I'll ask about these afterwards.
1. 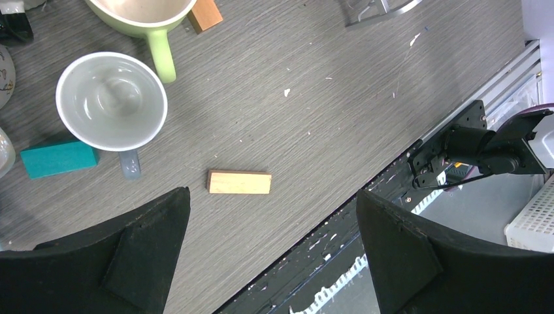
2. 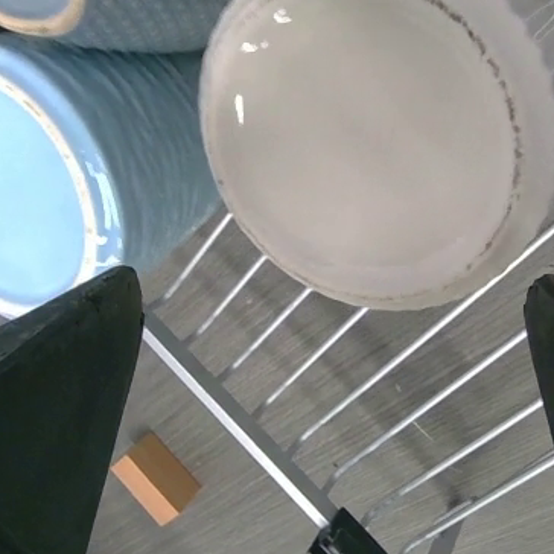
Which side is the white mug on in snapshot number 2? Right.
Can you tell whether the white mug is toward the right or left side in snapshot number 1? Left.
